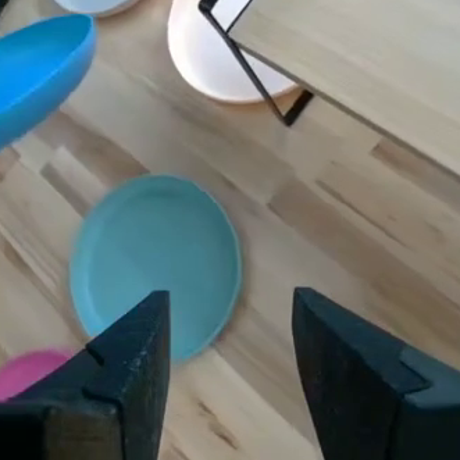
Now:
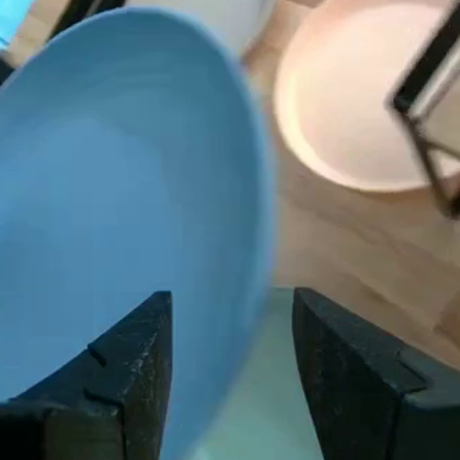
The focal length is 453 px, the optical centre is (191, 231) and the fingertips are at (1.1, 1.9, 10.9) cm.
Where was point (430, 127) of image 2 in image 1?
[236, 32]
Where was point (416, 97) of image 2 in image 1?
[214, 3]
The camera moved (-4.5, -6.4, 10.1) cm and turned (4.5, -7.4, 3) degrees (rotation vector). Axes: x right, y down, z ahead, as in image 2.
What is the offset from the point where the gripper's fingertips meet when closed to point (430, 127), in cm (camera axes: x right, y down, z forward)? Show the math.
Same point in image 1: (236, 32)
Lens distortion: small
Corrected for the turn = (236, 32) rotated by (-4.5, 7.4, -3) degrees = (284, 66)
Disparity in x = 284 - 430 = -146 px
Pixels from centre = 284 - 191 = 93 px
Depth = (focal length * move right - pixels from centre * move ahead) / disparity = (453 * (-4.5) - 93 * 10.1) / (-146) = (-2038.5 - 939.3) / (-146) = -2977.8 / (-146) = 20.4 cm
Right of the camera = (x - centre x) * depth / focal length = (430 - 191) * 20.4 / 453 = 10.8 cm
Down from the camera = (y - centre y) * depth / focal length = (127 - 231) * 20.4 / 453 = -4.7 cm
Offset = (right, down, depth) - fingertips = (10.8, -4.7, 20.4) - (1.1, 1.9, 10.9) = (9.7, -6.6, 9.5) cm
Between the fingers? no
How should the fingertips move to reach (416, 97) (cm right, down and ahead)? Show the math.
Same point in image 1: (214, 3)
Lens distortion: small
Corrected for the turn = (214, 3) rotated by (-4.5, 7.4, -3) degrees = (261, 41)
Disparity in x = 261 - 416 = -155 px
Pixels from centre = 261 - 191 = 70 px
Depth = (focal length * move right - pixels from centre * move ahead) / disparity = (453 * (-4.5) - 70 * 10.1) / (-155) = (-2038.5 - 707) / (-155) = -2745.5 / (-155) = 17.7 cm
Right of the camera = (x - centre x) * depth / focal length = (416 - 191) * 17.7 / 453 = 8.8 cm
Down from the camera = (y - centre y) * depth / focal length = (97 - 231) * 17.7 / 453 = -5.2 cm
Offset = (right, down, depth) - fingertips = (8.8, -5.2, 17.7) - (1.1, 1.9, 10.9) = (7.7, -7.1, 6.8) cm
Between the fingers? no
